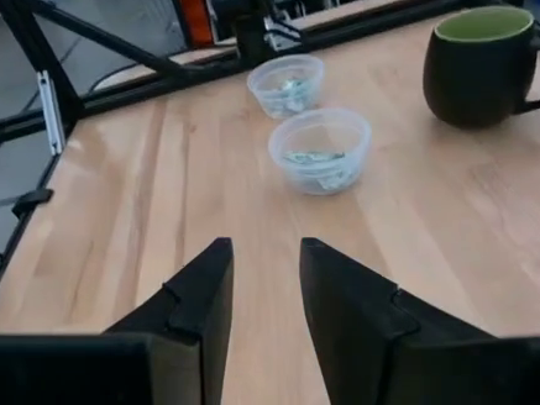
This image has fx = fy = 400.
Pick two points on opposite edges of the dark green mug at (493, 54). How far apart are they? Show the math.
Real size ≈ 12.1 cm
Endpoints: (478, 8), (513, 113)
Size in the image = √((513 − 478)² + (113 − 8)²) = 111 px
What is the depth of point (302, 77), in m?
0.58
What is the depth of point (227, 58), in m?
0.74
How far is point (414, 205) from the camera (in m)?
0.38
